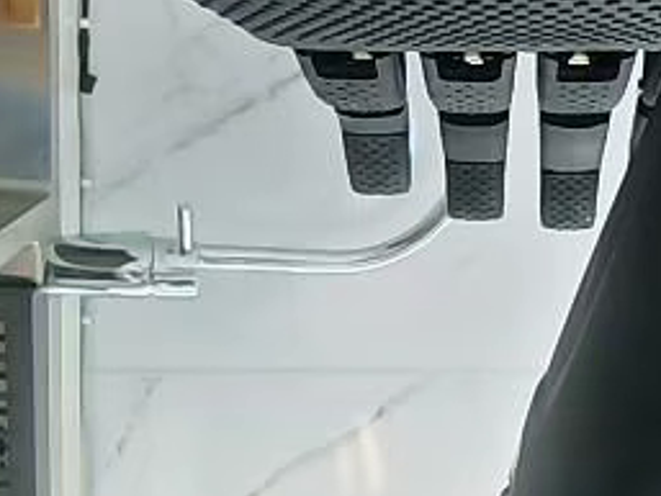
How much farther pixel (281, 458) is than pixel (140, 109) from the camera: 106mm.
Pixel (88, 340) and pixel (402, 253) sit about 265mm from each other.
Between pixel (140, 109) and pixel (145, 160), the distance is 41mm.
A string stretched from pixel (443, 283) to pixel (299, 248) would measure 135mm.
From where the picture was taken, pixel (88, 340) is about 707mm away.
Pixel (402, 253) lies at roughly 630mm from the camera.
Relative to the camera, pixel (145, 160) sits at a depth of 667mm.
